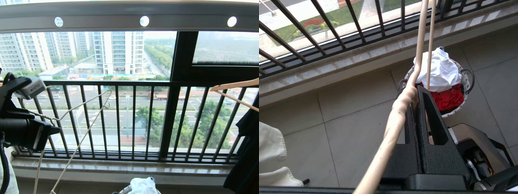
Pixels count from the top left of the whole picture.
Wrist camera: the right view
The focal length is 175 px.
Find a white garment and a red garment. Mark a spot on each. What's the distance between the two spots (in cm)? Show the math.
White garment: at (440, 70), depth ≈ 92.9 cm
Red garment: at (449, 98), depth ≈ 98.8 cm
Difference across the image ≈ 16.4 cm
Depth difference = 98.8 - 92.9 = 5.9 cm
Straight-line distance = sqrt(difference across the image^2 + depth difference^2) = sqrt(16.4^2 + 5.9^2) = 17.4 cm
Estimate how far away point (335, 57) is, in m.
1.189
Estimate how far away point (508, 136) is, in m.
1.318
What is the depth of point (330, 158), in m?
1.333
